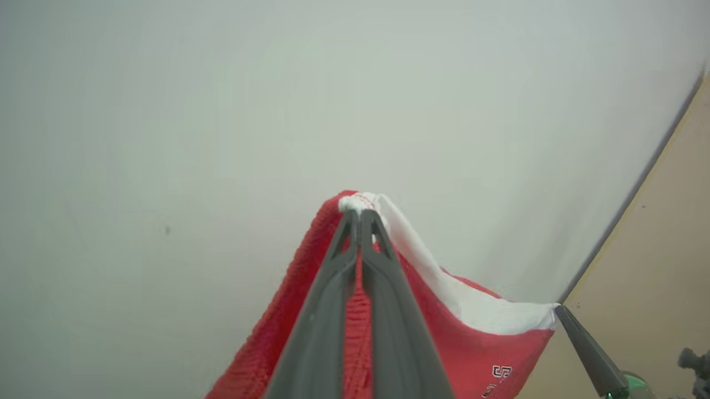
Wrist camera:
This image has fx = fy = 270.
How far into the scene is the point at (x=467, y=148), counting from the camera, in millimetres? Estimated at 478 millimetres.
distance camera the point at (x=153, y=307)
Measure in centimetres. Estimated at 33 centimetres.
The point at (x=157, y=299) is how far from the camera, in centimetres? That's 33 centimetres.
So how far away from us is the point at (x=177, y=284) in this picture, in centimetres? 34 centimetres or so.
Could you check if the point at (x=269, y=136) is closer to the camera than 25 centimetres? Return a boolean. False
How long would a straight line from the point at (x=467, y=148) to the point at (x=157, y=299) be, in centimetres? Somewhere around 52 centimetres.
